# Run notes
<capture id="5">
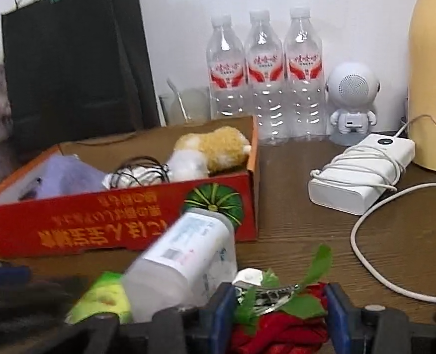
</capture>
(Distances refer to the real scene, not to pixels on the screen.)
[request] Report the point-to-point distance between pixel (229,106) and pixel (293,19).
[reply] Around 17.9 cm.
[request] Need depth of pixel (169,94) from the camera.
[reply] Its depth is about 63.6 cm.
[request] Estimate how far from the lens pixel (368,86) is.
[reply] 53.2 cm or so.
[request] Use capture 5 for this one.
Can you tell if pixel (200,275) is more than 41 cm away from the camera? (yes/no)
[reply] No.
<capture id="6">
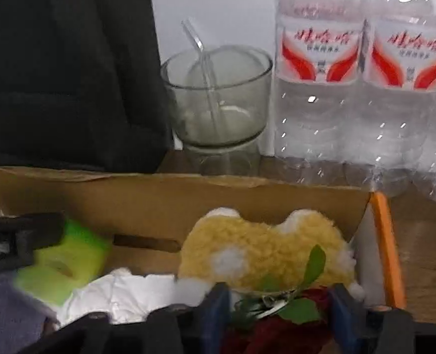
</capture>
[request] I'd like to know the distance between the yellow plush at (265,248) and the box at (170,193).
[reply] Around 7.7 cm.
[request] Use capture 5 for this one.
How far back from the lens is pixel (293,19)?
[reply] 55.3 cm.
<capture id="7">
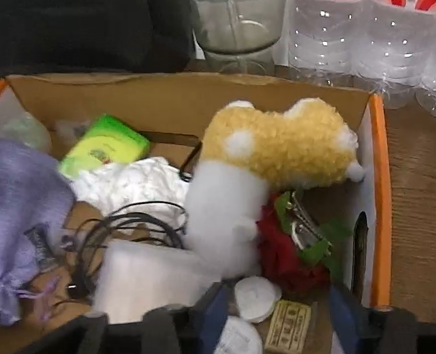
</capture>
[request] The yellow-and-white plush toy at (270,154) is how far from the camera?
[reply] Around 22.6 cm.
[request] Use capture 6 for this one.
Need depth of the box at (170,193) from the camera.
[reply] Maybe 24.2 cm.
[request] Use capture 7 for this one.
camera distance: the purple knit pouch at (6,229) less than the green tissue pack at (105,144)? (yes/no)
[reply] Yes.
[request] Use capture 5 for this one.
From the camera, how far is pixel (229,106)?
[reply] It's roughly 60.2 cm from the lens.
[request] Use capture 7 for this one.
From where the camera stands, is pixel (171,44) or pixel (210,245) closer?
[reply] pixel (210,245)
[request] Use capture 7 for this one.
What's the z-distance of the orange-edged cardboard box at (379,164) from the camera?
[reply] It's roughly 19.3 cm from the lens.
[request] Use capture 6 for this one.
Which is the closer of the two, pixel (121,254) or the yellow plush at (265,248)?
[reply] It looks like the yellow plush at (265,248) is nearer.
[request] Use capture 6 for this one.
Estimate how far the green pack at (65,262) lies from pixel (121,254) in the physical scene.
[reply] roughly 5.2 cm
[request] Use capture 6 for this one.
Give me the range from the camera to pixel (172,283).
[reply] About 22.5 cm.
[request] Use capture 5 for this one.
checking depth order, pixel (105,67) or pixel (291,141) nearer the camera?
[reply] Pixel (105,67) is closer.
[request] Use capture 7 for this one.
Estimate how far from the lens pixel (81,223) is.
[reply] Roughly 27.6 cm from the viewpoint.
